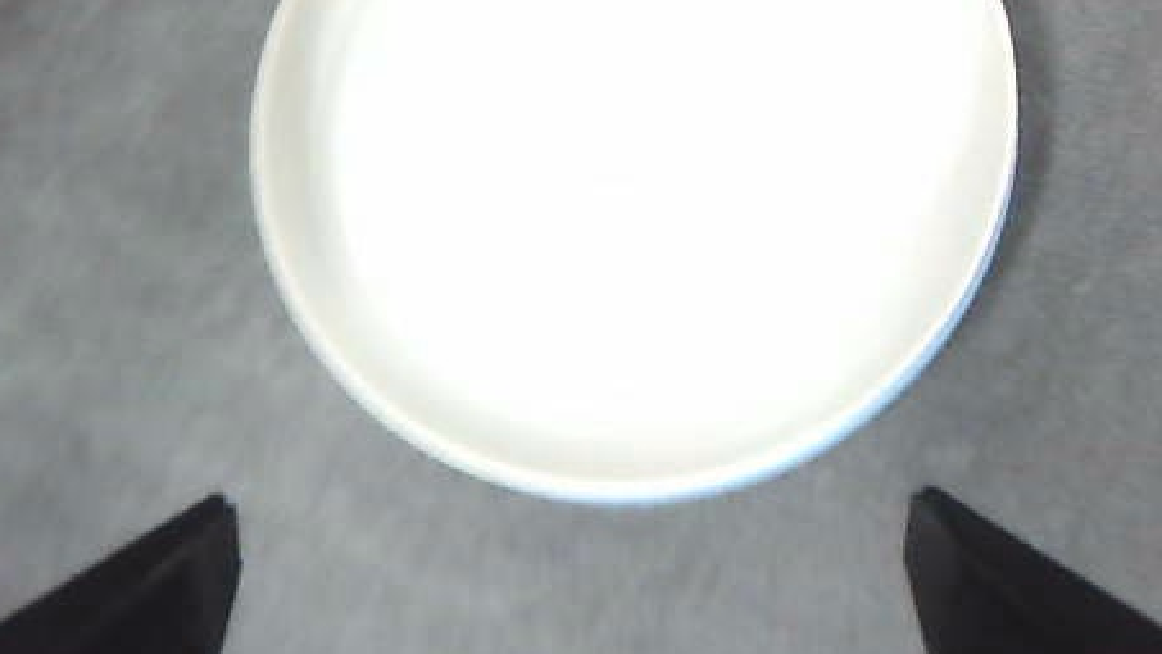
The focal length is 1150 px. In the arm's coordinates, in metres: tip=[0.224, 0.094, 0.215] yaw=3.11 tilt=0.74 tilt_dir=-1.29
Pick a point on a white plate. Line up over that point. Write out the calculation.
White plate: pixel (634, 129)
Going straight down, the gripper lands at: (763, 598)
Gap right in the image ≈ -0.030 m
Gap up in the image ≈ 0.129 m
Image right, in the arm's axes = (cos(yaw), sin(yaw)) = (cos(3.11), sin(3.11)) = (-1.000, 0.032)
Image up, in the arm's axes = (-sin(yaw), cos(yaw)) = (-0.032, -1.000)
Move = gap right · image right + gap up · image up = -0.030 · (-1.000, 0.032) + 0.129 · (-0.032, -1.000) = (0.026, -0.130) m
New position = tip + move = (0.224, 0.094) + (0.026, -0.130) = (0.250, -0.036) m
Distance to move = √(0.026² + (-0.130)²) = 0.133 m
Lined up already (within 0.02 m)? 0.133 ≥ 0.02, so no
